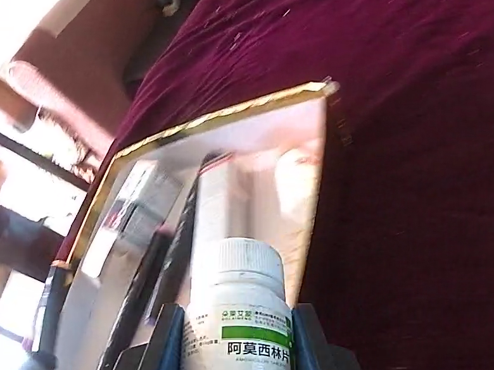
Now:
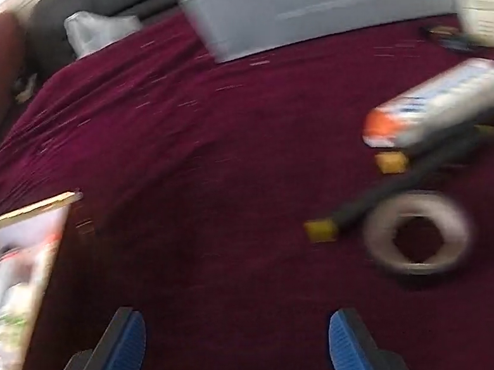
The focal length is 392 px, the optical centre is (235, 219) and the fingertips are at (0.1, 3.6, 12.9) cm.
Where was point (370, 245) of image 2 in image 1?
out of view
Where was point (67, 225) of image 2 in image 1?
[328, 122]
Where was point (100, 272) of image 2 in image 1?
[366, 193]
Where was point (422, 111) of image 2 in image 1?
out of view
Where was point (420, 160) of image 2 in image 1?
out of view
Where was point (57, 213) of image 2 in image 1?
[305, 107]
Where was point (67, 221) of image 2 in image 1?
[327, 118]
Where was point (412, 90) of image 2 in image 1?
out of view
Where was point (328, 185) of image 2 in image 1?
out of view
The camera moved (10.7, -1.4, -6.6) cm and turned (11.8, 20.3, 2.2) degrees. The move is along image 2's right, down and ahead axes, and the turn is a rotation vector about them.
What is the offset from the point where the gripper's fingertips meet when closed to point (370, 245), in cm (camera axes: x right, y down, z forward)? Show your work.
Match in image 1: out of view, so can't triangulate
Estimated depth: about 20.6 cm
Right of the camera: about 7.4 cm
Down from the camera: about 1.4 cm
Offset = (right, down, depth) - fingertips = (7.4, 1.4, 20.6) - (0.1, 3.6, 12.9) = (7.3, -2.2, 7.7) cm
Would closing now pinch that exact spot? no
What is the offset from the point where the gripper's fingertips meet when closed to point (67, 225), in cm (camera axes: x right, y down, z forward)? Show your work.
Match in image 1: (328, 122)
Lens distortion: too large to triangulate
Estimated depth: about 29.6 cm
Right of the camera: about -13.6 cm
Down from the camera: about 0.5 cm
Offset = (right, down, depth) - fingertips = (-13.6, 0.5, 29.6) - (0.1, 3.6, 12.9) = (-13.7, -3.1, 16.7) cm
Would closing now pinch that exact spot? no
